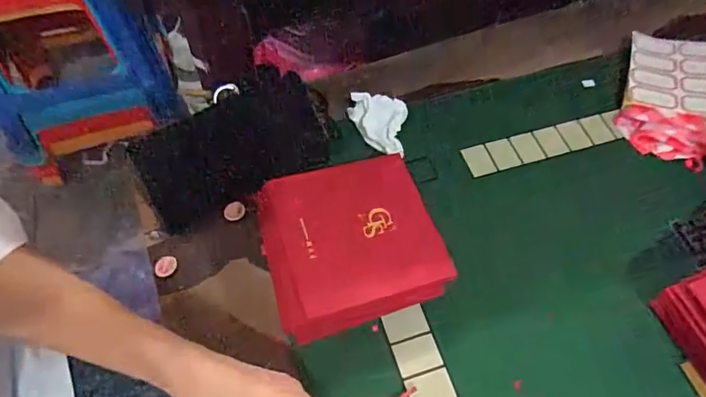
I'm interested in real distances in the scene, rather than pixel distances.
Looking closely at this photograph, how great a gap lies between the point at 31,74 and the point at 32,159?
0.722 ft

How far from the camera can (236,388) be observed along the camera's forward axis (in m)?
0.314

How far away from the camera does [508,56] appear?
60.1cm

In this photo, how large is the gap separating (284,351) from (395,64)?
36.3cm

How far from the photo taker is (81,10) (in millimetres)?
782

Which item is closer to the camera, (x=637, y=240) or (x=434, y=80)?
(x=637, y=240)

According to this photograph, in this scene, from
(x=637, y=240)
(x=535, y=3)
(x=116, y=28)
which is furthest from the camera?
(x=116, y=28)

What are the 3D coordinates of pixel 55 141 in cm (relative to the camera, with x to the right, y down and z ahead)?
(-61.5, -11.7, 97.7)

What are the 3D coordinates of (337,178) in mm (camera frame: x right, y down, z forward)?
(-15, -19, 454)

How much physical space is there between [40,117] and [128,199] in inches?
9.29

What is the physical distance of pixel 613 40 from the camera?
631 mm

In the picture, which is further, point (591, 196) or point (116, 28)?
point (116, 28)

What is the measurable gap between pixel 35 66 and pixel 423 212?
79.9 cm

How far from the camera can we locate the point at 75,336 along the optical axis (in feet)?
1.090

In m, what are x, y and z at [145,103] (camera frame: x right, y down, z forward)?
(-0.426, -0.195, 0.972)

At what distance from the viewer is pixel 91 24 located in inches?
31.68

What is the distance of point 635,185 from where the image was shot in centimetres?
51.3

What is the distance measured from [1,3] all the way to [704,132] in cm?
100.1

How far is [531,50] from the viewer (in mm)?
608

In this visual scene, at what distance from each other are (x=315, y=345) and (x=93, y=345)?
0.572 feet

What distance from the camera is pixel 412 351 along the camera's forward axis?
0.422m

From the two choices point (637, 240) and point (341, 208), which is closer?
point (341, 208)

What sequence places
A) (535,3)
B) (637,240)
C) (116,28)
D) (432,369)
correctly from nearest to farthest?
(432,369), (637,240), (535,3), (116,28)
